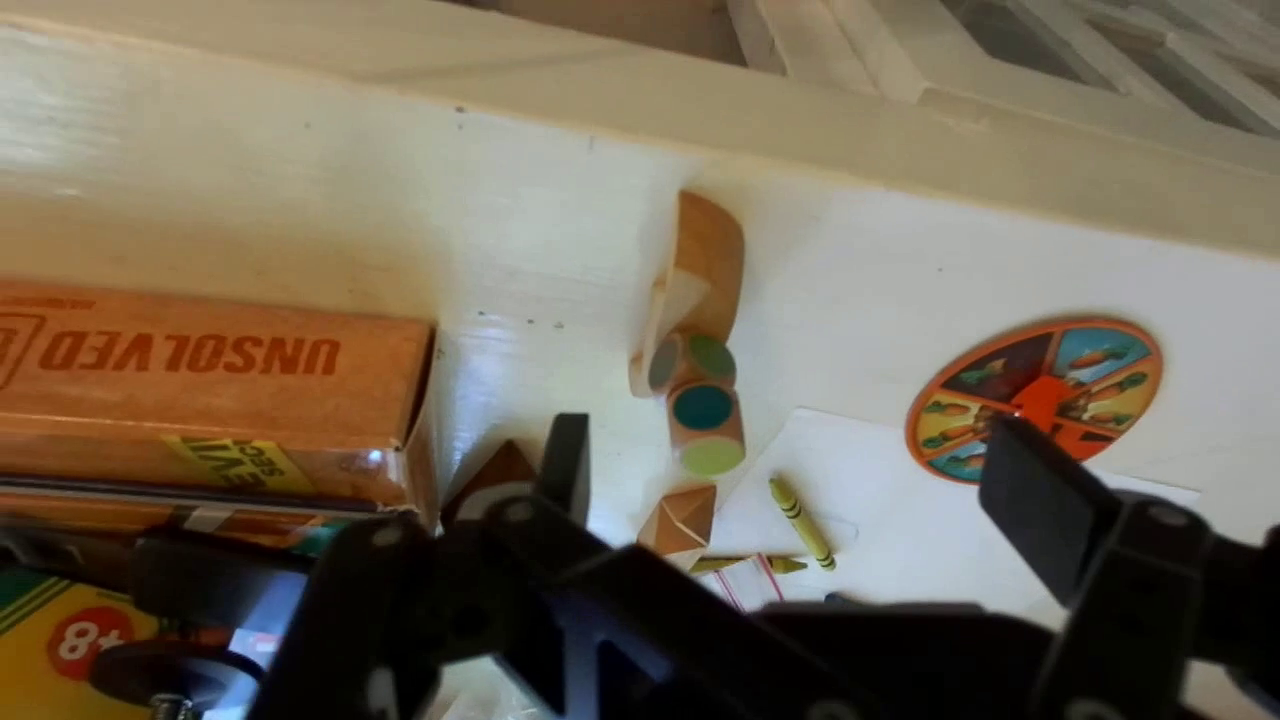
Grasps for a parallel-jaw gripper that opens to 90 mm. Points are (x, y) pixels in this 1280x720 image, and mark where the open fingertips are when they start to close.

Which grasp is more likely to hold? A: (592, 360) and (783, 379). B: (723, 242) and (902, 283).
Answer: A

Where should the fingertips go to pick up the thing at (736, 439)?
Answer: [[614, 341], [775, 354]]

